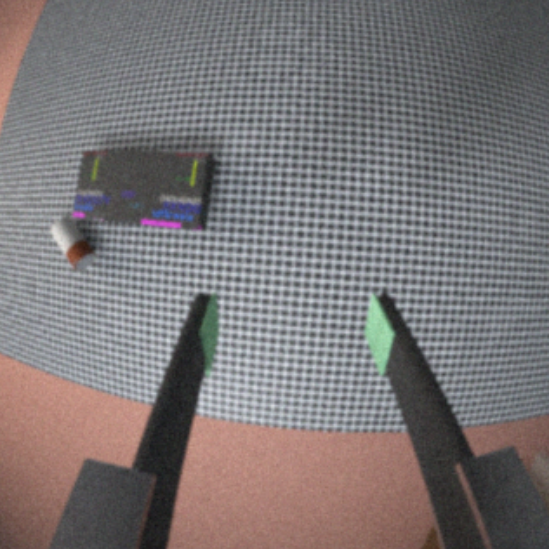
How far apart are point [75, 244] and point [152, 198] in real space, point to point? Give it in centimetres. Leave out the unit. 9.2
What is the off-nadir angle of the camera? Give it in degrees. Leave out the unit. 7
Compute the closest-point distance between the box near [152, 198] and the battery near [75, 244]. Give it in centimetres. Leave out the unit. 1.0
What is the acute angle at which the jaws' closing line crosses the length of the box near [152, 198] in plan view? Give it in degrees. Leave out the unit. 6
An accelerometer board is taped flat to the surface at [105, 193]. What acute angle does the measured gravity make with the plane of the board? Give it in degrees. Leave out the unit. 90
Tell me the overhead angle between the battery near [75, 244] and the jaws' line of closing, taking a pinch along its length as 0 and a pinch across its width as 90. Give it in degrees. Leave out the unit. 46
